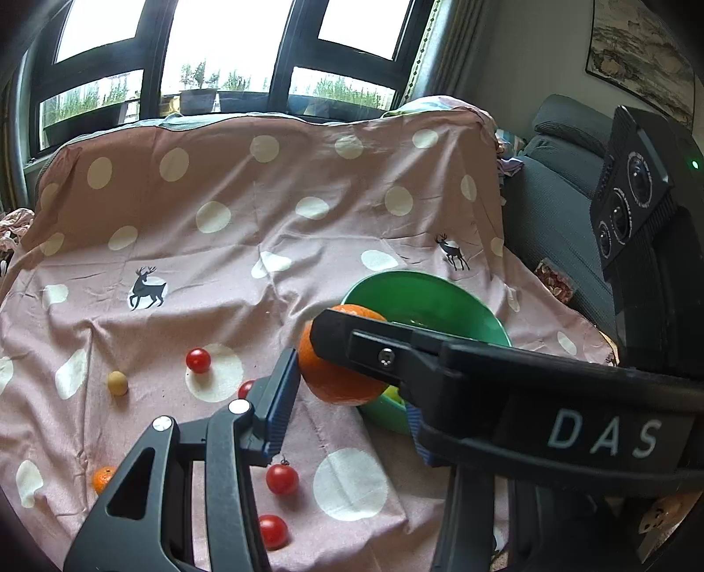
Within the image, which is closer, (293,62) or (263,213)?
(263,213)

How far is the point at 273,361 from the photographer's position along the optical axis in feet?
0.891

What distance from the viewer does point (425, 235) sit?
0.579 m

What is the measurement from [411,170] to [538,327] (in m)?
0.463

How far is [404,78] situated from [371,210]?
1.128 m

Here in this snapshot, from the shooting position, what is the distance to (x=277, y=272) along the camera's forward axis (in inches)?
14.12

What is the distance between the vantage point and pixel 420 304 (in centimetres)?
36.6

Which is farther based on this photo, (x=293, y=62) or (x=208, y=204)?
(x=293, y=62)

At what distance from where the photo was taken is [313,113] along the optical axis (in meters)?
1.157

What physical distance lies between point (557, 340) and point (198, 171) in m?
0.851

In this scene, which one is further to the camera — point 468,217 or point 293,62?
point 293,62

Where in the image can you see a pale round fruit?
[117,383]

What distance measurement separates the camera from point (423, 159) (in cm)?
58.8

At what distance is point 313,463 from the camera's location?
207 mm

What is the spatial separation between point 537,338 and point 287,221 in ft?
1.797

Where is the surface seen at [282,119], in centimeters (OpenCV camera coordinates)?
(-16.5, -39.2, 52.7)

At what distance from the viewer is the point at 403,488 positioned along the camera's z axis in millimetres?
201

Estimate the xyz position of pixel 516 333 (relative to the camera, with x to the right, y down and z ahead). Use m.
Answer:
(0.309, 0.087, 0.440)
